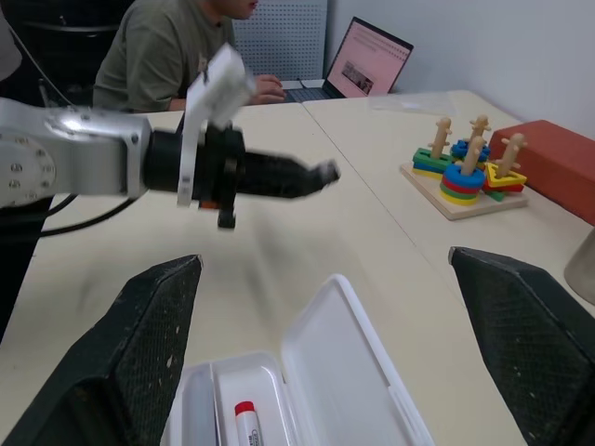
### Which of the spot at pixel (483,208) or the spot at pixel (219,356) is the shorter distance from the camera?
the spot at pixel (219,356)

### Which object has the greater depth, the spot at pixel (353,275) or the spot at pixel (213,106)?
the spot at pixel (353,275)

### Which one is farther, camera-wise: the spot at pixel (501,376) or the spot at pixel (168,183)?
the spot at pixel (168,183)

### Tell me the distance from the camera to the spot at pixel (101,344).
62 mm

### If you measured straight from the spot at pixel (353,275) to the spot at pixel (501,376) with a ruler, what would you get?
313 mm

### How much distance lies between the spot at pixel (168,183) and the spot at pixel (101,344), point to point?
221 mm

